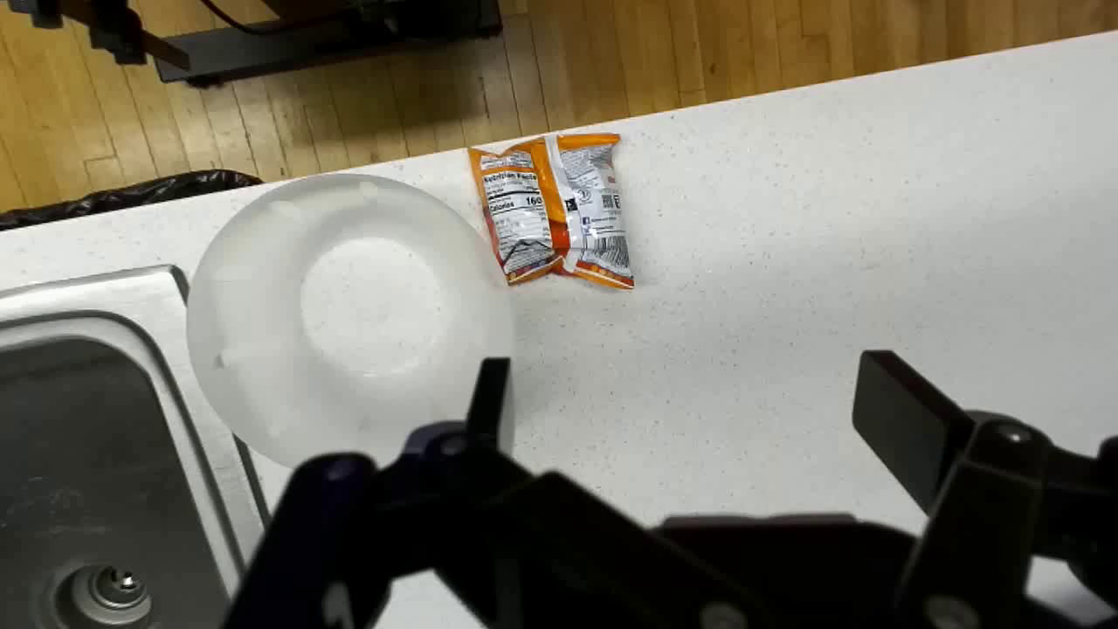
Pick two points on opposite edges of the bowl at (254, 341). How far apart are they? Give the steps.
Physical span ≈ 19.9 cm
Edge pixels: (206, 397), (481, 236)
Apparent span = sqrt((481 - 206)^2 + (397 - 236)^2) = 319 px
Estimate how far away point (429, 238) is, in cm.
47.2
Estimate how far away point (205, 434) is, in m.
0.485
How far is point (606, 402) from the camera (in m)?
0.543
